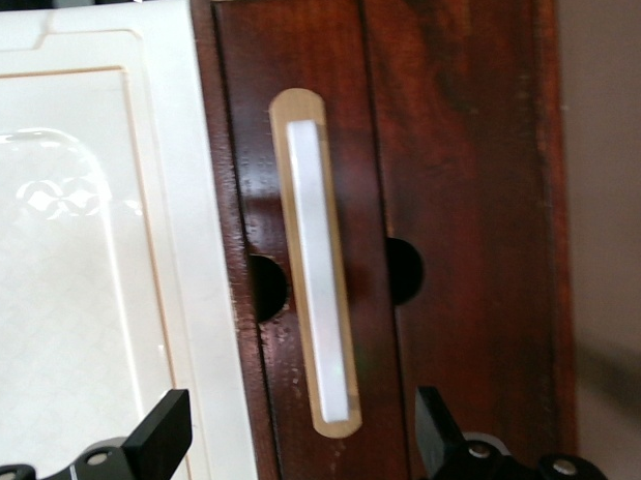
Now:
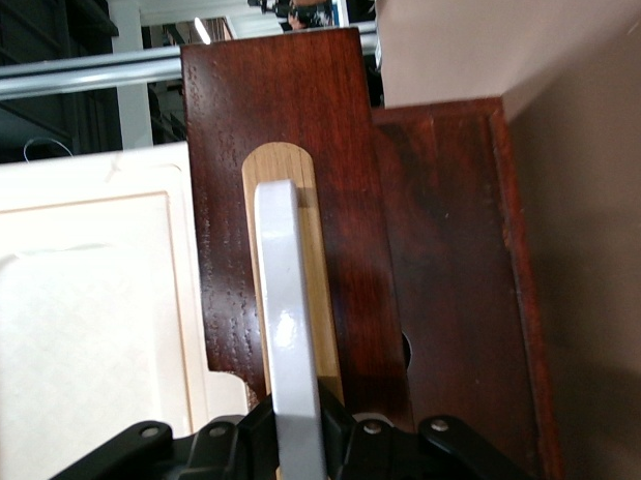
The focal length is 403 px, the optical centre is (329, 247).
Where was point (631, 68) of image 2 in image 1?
out of view
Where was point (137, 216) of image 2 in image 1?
[85, 98]
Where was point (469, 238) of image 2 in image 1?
[499, 139]
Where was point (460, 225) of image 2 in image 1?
[489, 122]
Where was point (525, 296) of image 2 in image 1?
[556, 209]
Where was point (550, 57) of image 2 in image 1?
out of view
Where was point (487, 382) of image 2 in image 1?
[505, 304]
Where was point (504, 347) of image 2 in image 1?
[527, 266]
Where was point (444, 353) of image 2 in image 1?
[462, 272]
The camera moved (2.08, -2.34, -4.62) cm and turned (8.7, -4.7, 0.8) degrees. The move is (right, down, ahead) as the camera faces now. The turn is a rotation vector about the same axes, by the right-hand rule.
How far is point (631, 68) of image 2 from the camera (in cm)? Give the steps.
Same point in image 1: out of view, so can't triangulate
Depth ≈ 16.6 cm
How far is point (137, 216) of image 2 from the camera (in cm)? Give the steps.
Same point in image 1: (85, 98)
Lens distortion: small
Without the rotation = (85, 98) rotated by (-8.7, 4.7, -0.8) degrees = (135, 172)
Shift in y = 172 - 216 = -44 px
Pixels from centre = 172 - 247 = -75 px
Depth = (focal length × move down - pixels from centre × move ahead) / shift = (403 × (-2.34) - (-75) × (-4.62)) / (-44) = (-943.02 - 346.5) / (-44) = -1289.52 / (-44) = 29.3 cm
